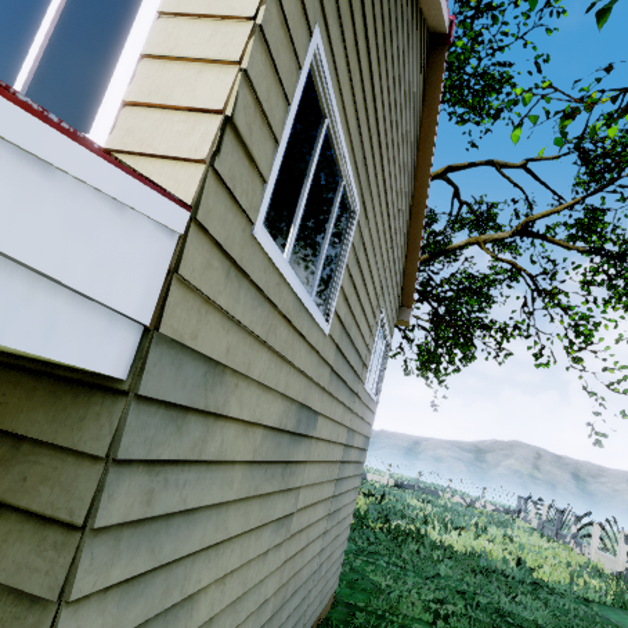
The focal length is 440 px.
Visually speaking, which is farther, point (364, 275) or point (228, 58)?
point (364, 275)

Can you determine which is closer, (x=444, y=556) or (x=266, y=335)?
(x=266, y=335)

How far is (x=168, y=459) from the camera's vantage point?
6.66 feet

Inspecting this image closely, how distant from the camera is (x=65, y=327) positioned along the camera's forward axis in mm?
1447

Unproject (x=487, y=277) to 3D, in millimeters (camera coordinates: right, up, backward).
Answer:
(13665, 2751, -33877)

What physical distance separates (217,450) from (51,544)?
944 mm

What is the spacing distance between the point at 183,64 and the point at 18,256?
4.55 feet

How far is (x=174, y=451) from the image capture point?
6.72 feet

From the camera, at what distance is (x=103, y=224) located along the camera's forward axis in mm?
1510

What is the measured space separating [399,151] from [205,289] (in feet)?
16.3

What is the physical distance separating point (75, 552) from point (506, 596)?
13.7 m

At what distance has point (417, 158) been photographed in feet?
26.7

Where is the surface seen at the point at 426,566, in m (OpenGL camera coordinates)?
(3.43, -7.68, -12.46)

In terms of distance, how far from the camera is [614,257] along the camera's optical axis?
1348 cm

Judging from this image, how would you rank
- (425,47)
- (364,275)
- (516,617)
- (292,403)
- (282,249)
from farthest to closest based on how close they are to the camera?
(516,617) > (425,47) > (364,275) > (292,403) > (282,249)

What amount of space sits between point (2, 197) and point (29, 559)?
1.26 m

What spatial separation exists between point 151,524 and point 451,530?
21209mm

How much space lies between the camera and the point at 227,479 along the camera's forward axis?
8.69ft

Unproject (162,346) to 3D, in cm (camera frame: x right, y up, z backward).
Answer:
(-61, -14, -187)

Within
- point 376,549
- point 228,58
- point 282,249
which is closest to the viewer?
point 228,58

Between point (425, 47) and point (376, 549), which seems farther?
point (376, 549)

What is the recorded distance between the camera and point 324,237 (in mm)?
3877

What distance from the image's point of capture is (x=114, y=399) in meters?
1.74
